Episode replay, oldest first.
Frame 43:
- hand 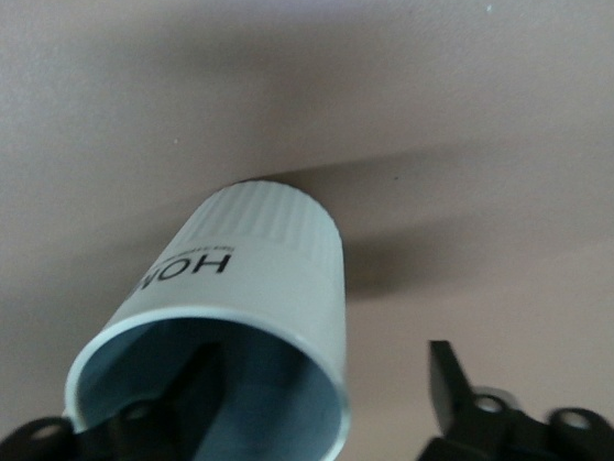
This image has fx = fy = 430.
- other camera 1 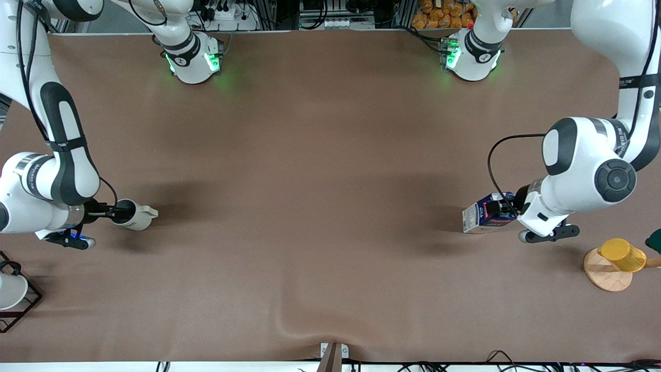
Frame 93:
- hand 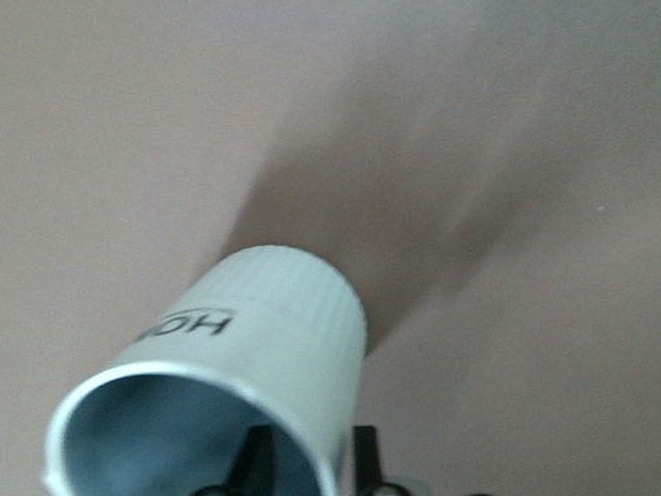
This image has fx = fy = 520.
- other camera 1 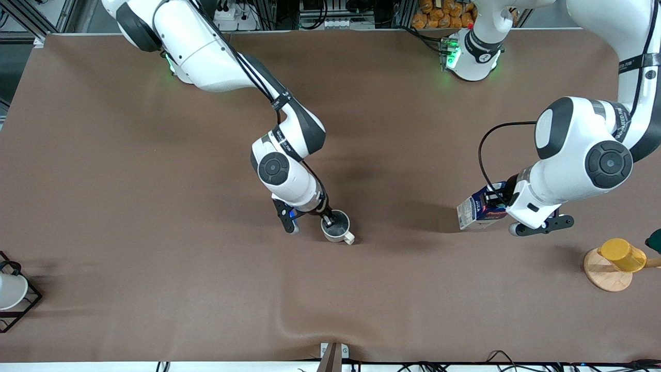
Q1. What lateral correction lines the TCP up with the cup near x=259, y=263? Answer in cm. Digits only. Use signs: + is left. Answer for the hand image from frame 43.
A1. 2.0

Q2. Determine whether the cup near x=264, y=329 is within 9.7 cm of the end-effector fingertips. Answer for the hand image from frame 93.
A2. Yes

